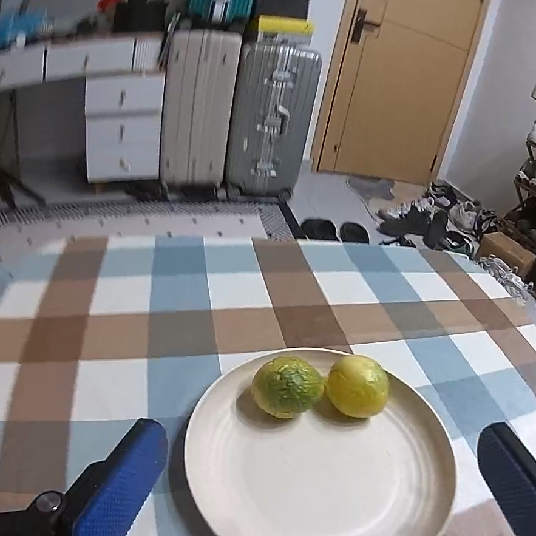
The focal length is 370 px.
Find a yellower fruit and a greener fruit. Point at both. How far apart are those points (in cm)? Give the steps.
Yellower fruit: pixel (357, 386), depth ≈ 26.7 cm
Greener fruit: pixel (285, 388), depth ≈ 25.1 cm
Offset in the image plane ≈ 5.1 cm
Depth offset = 26.7 - 25.1 = 1.6 cm
Straight-line distance = sqrt(offset in the image plane^2 + depth offset^2) = sqrt(5.1^2 + 1.6^2) = 5.3 cm
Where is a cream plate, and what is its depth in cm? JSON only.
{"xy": [320, 516], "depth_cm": 22.0}
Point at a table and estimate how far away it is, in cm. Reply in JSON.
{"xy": [101, 322], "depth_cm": 30.9}
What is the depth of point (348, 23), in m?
1.583
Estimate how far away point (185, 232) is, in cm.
132.5
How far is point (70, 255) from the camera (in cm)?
37.4
